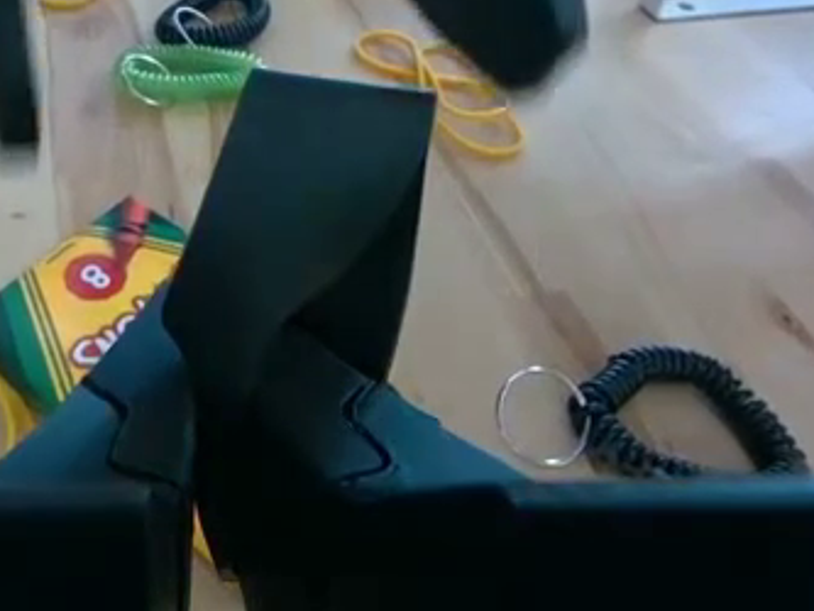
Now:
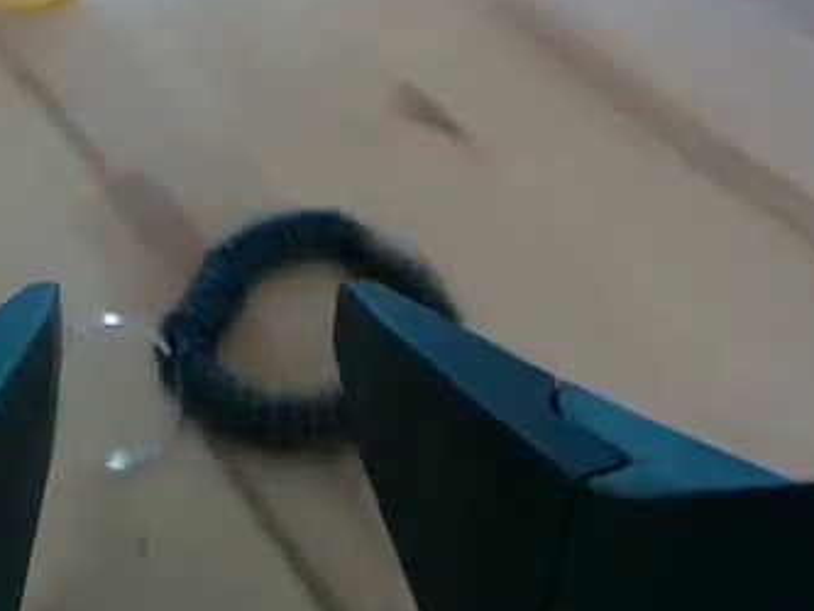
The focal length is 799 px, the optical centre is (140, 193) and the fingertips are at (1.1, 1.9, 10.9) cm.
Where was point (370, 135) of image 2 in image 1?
[743, 319]
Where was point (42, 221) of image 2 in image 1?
[488, 298]
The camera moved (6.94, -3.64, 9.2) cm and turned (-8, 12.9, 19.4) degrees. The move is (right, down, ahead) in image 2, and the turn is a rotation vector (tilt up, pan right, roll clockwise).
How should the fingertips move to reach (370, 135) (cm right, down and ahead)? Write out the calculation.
In image 1: (743, 319)
Lens distortion: too large to triangulate
Depth ≈ 17.7 cm
Right of the camera = (x − centre x) × depth ÷ focal length = (370 − 140) × 17.7 ÷ 799 = 5.1 cm
Down from the camera = (y − centre y) × depth ÷ focal length = (135 − 193) × 17.7 ÷ 799 = -1.3 cm
Offset = (right, down, depth) − fingertips = (5.1, -1.3, 17.7) − (1.1, 1.9, 10.9) = (4.0, -3.2, 6.8) cm
Between the fingers? no
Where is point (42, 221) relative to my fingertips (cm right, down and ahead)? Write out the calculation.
In image 1: (488, 298)
Lens distortion: small
Corrected for the turn = (488, 298) rotated by (8, -12.9, -19.4) degrees = (289, 100)
Shift in x = 289 − 42 = 247 px
Pixels from centre = 289 − 140 = 149 px
Depth = (focal length × move right − pixels from centre × move ahead) ÷ shift = (799 × 6.94 − 149 × 9.2) ÷ 247 = (5545.06 − 1370.8) ÷ 247 = 4174.26 ÷ 247 = 16.9 cm
Right of the camera = (x − centre x) × depth ÷ focal length = (42 − 140) × 16.9 ÷ 799 = -2.1 cm
Down from the camera = (y − centre y) × depth ÷ focal length = (221 − 193) × 16.9 ÷ 799 = 0.6 cm
Offset = (right, down, depth) − fingertips = (-2.1, 0.6, 16.9) − (1.1, 1.9, 10.9) = (-3.2, -1.3, 6.0) cm
Between the fingers? no
